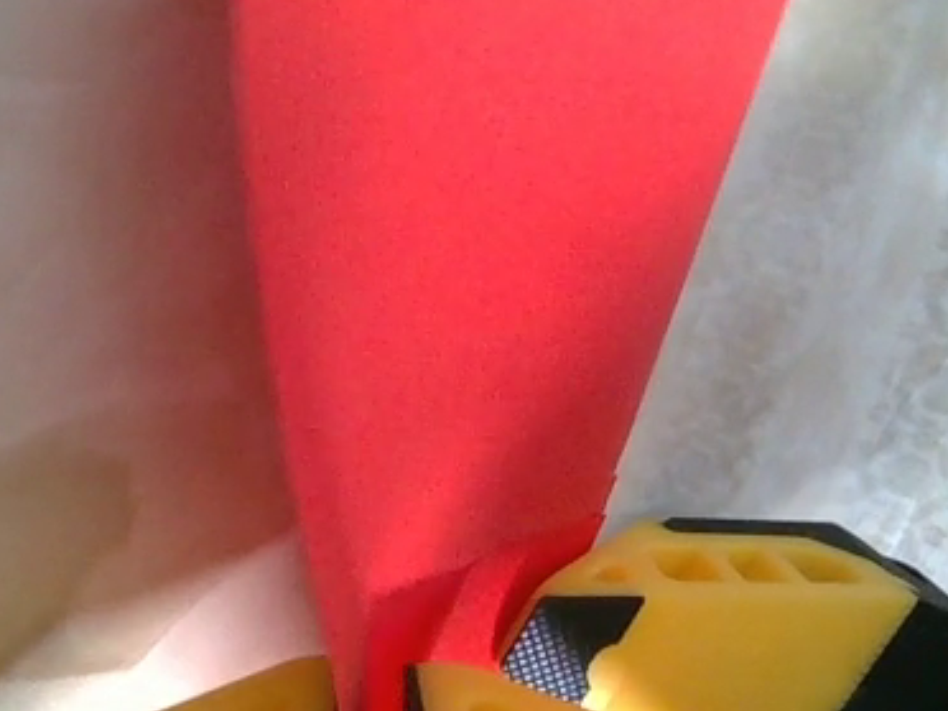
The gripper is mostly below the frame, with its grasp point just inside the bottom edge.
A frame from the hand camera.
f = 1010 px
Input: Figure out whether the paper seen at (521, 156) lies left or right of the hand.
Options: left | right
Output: right
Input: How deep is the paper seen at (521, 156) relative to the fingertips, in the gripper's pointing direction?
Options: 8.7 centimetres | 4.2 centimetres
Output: 4.2 centimetres
